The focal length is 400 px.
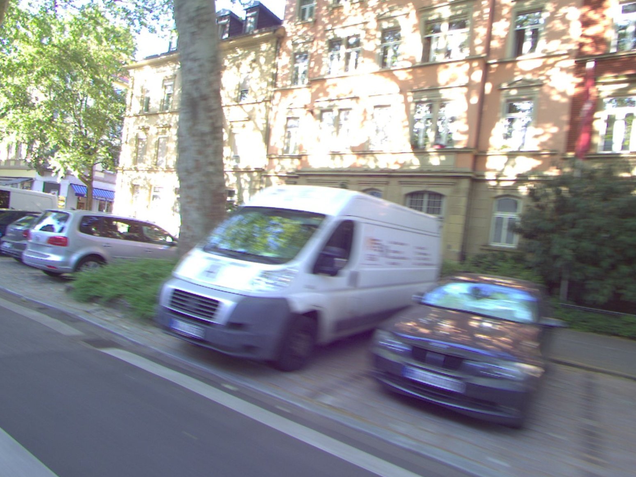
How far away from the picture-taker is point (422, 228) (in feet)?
26.5

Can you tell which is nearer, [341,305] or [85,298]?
[341,305]

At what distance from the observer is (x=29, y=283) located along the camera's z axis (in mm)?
9146

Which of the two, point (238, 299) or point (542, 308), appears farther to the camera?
point (542, 308)

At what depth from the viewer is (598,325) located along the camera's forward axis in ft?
33.2

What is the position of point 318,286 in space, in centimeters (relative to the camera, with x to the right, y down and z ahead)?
(1, 59, 514)

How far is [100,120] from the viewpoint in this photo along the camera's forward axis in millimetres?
32471

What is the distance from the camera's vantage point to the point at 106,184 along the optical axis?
4220cm

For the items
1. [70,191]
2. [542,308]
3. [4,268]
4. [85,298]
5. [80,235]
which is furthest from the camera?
[70,191]

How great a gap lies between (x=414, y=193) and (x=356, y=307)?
38.6ft

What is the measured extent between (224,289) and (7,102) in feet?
100

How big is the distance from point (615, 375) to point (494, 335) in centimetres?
401

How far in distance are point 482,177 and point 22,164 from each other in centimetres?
4277

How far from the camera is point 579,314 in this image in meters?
10.4

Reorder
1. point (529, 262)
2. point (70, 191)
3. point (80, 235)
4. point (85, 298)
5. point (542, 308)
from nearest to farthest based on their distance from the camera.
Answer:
point (542, 308), point (85, 298), point (80, 235), point (529, 262), point (70, 191)

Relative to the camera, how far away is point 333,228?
5.41m

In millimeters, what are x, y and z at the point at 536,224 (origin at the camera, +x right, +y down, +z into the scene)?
(6493, -388, 11592)

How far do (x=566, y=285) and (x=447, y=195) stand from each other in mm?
5764

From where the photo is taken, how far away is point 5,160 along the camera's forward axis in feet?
142

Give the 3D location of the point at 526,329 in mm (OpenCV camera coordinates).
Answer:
(2417, 1013, 4502)

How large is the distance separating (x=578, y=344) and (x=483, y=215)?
25.4 ft

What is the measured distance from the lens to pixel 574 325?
34.2ft

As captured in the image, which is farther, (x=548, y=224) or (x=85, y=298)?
(x=548, y=224)
